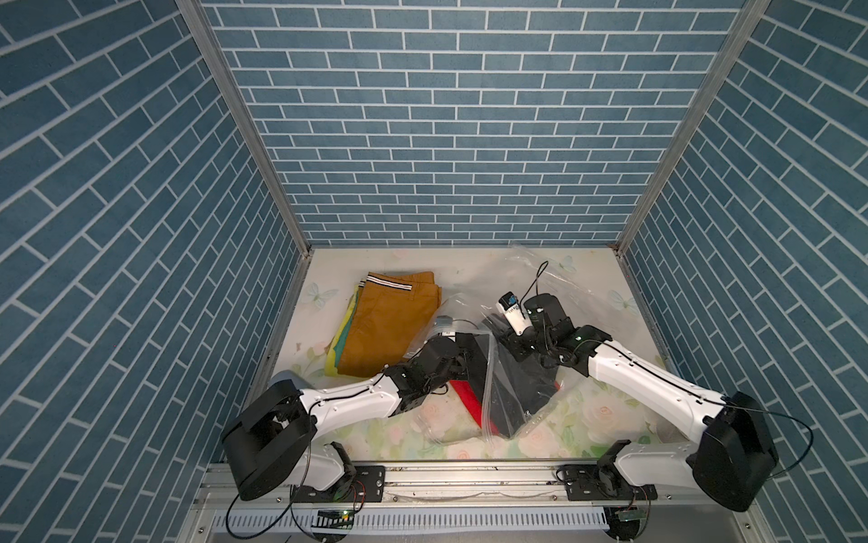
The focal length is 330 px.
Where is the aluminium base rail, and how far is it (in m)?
(433, 493), 0.744 m
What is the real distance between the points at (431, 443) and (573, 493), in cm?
33.3
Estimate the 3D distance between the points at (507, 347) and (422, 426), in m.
0.287
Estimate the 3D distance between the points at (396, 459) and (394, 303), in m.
0.384
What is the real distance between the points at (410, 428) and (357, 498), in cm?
18.1
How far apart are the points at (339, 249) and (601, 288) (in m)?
0.939
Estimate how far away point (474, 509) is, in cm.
72.9
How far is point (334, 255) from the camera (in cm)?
121.2
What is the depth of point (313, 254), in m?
1.218
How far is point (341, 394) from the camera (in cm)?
51.1
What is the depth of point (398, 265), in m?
1.178
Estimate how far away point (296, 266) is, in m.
1.231
